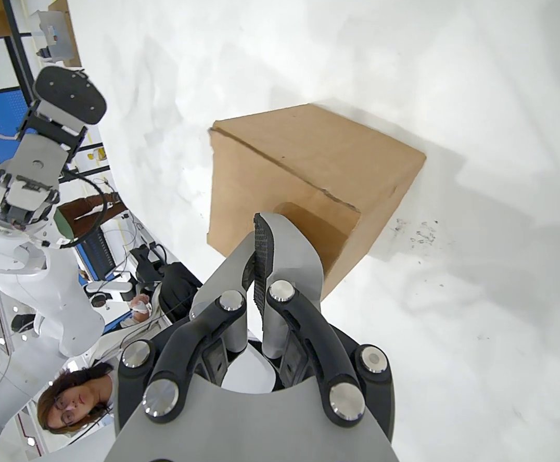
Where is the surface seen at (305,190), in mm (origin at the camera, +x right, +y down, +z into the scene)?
(10, -16, 101)

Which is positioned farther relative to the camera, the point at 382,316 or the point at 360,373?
the point at 382,316

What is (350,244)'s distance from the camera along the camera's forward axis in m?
0.107

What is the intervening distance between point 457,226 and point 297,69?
13.7cm

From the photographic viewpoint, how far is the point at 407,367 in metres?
0.206

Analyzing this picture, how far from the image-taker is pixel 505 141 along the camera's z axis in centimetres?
10.7

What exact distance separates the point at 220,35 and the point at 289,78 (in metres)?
0.079

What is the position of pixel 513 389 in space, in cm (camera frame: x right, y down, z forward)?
(14.8, 10.1, 15.1)

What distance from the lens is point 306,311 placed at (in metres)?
0.077

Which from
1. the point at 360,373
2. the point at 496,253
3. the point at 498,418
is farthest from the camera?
the point at 498,418

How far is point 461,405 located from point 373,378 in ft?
0.618

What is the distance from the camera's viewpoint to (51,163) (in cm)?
21.3

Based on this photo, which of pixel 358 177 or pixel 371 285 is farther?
pixel 371 285

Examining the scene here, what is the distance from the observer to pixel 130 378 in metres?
0.063

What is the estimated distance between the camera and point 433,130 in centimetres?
12.5

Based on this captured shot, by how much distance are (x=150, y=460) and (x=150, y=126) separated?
1.269ft

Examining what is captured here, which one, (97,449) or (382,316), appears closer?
(382,316)

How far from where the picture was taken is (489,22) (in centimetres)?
9.3

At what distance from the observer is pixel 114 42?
0.307m

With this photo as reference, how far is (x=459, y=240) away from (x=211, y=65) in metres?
0.233

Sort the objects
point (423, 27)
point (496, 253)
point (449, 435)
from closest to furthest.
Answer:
1. point (423, 27)
2. point (496, 253)
3. point (449, 435)

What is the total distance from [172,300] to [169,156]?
965 mm

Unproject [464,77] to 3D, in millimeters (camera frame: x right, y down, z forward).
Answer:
(83, -69, 107)
